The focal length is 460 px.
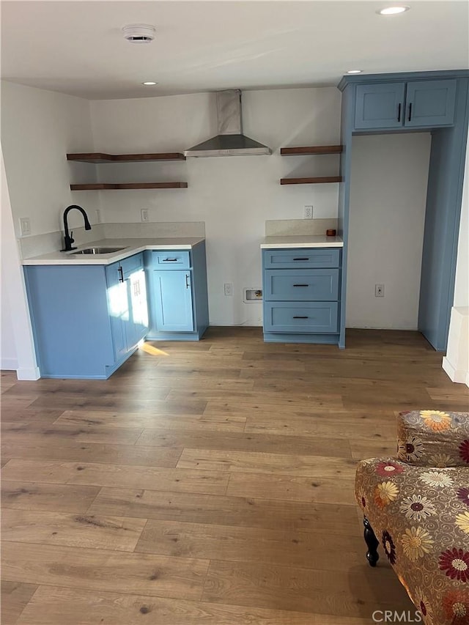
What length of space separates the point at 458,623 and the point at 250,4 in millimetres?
2240

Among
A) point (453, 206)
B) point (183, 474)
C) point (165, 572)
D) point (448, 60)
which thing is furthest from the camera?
point (453, 206)

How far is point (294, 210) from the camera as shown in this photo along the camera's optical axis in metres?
4.38

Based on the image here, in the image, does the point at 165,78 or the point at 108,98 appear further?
the point at 108,98

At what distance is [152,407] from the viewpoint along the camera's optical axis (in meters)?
3.15

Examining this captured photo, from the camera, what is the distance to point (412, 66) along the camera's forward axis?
127 inches

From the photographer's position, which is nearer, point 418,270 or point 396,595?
point 396,595

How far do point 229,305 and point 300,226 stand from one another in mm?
1060

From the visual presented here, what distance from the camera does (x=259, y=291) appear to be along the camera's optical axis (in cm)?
464

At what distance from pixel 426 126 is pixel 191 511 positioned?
125 inches

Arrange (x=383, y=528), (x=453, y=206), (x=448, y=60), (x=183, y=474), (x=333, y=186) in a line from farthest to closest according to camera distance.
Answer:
(x=333, y=186)
(x=453, y=206)
(x=448, y=60)
(x=183, y=474)
(x=383, y=528)

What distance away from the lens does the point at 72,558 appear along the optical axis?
74.8 inches

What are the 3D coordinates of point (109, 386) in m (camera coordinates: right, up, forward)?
(-0.95, -0.56, 3.51)

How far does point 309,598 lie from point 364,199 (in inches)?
136

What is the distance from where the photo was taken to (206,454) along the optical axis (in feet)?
8.48

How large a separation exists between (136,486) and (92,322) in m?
1.56

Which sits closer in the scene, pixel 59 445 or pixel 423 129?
pixel 59 445

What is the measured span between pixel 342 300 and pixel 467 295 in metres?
0.96

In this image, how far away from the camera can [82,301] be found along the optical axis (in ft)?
11.5

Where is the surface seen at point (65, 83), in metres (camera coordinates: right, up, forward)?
(-1.25, 1.70, 3.44)

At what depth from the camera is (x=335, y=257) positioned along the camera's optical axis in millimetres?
3910

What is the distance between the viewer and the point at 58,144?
12.7 ft

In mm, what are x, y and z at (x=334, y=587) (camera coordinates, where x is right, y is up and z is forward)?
(372, -1025, 1721)
